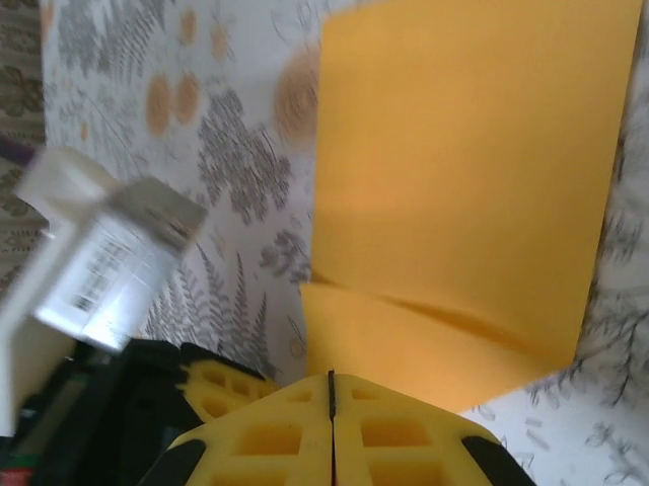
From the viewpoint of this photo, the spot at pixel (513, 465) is 0.055 metres away.
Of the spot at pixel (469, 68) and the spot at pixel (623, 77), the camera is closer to the spot at pixel (623, 77).
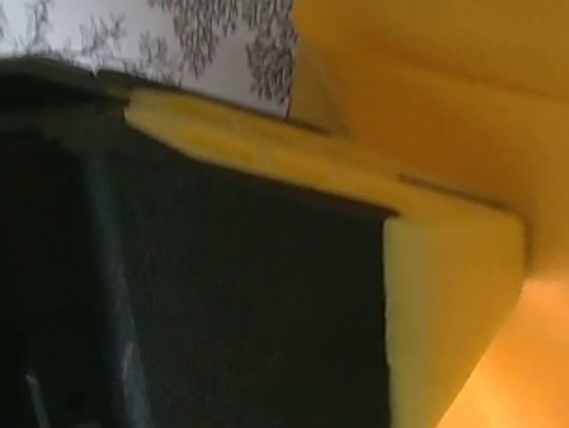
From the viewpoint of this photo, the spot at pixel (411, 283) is 0.087 metres away.
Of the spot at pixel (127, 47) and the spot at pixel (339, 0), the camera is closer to the spot at pixel (339, 0).
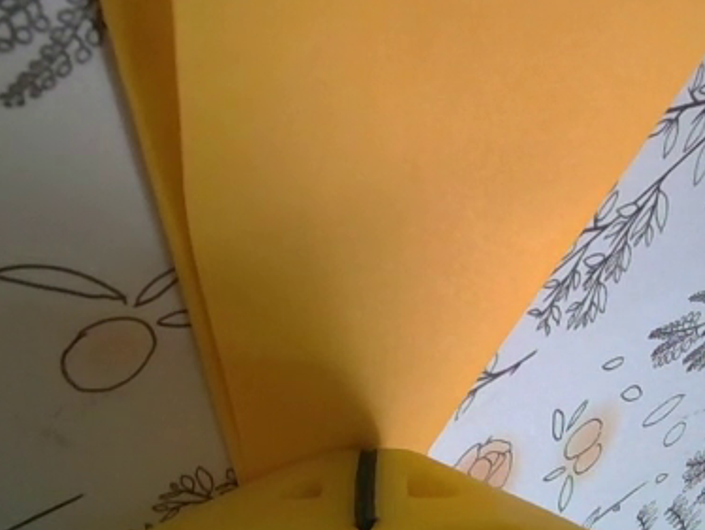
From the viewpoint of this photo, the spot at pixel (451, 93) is 0.074 metres away.
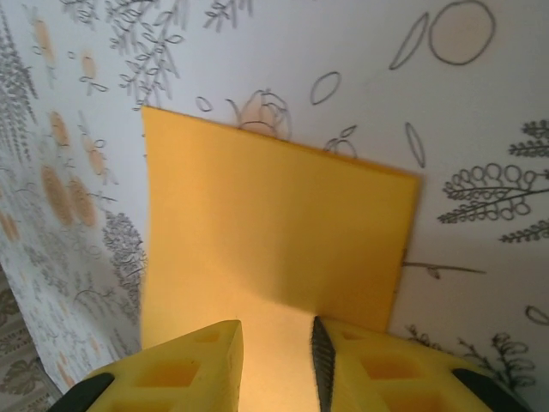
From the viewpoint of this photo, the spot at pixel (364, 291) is 0.078 metres away.
